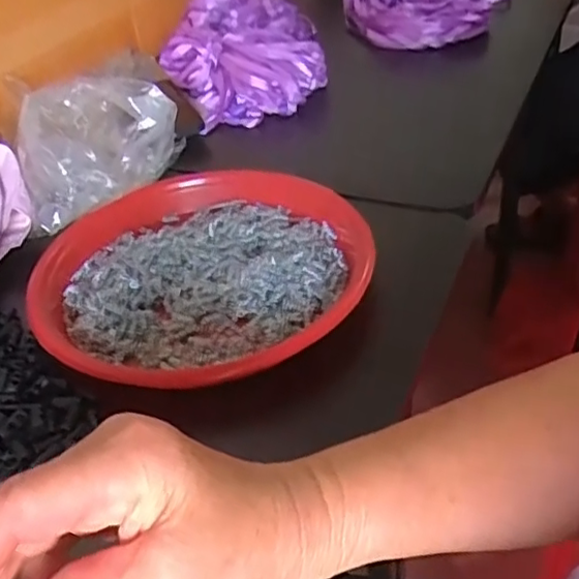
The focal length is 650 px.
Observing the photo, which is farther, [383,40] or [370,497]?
[383,40]

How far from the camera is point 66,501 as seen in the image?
0.210m

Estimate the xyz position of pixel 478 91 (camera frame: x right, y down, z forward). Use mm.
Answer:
(264, -277, 916)

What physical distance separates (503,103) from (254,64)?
44.7cm

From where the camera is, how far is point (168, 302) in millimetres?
459

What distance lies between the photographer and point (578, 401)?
1.042ft

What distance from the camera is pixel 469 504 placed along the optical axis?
281 mm

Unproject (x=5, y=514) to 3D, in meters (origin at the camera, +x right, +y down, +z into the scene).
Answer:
(-0.089, 0.070, 0.204)

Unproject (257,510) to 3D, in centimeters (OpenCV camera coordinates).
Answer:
(-1.1, 7.9, 23.5)

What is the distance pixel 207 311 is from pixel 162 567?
247 mm

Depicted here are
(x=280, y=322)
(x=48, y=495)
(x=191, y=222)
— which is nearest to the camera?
(x=48, y=495)

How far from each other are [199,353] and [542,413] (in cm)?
20.6

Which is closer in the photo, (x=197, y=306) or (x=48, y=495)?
(x=48, y=495)

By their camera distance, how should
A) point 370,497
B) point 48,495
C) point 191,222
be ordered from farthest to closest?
point 191,222
point 370,497
point 48,495

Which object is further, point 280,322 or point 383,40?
point 383,40

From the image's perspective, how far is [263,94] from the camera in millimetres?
686

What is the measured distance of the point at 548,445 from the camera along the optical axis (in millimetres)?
299

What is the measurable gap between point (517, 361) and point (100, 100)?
3.445 feet

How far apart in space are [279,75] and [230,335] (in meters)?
0.361

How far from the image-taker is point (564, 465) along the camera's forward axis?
29.6 cm

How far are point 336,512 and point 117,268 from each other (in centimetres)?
28.9

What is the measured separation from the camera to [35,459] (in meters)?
0.366

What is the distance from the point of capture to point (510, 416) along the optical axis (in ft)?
1.024
